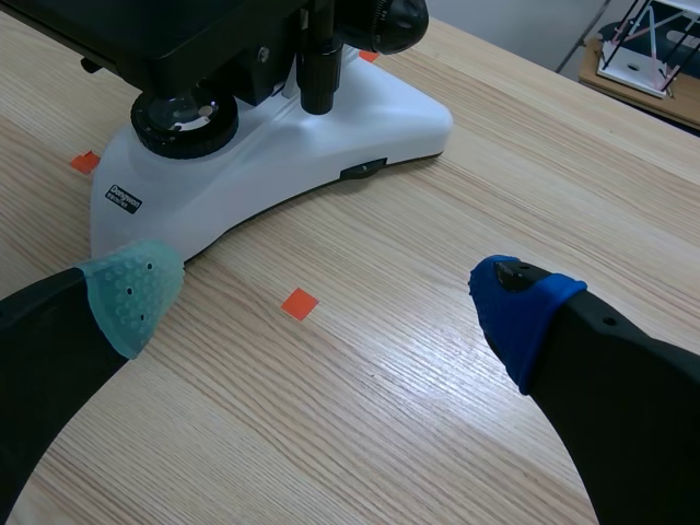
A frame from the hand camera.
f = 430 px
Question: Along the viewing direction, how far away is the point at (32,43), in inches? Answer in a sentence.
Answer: I'd estimate 16.0 inches.

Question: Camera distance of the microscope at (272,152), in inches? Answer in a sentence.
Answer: The depth is 11.4 inches.

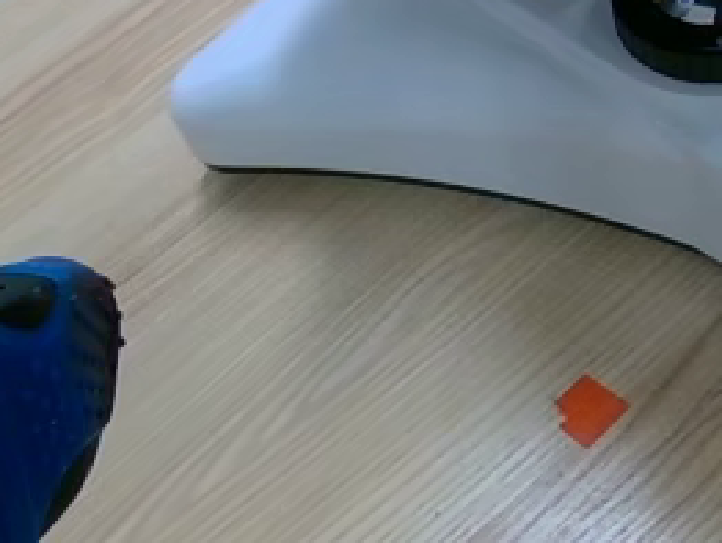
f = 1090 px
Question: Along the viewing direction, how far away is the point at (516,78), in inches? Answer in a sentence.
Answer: I'd estimate 13.6 inches.

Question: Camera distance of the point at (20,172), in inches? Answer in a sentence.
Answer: The depth is 19.1 inches.

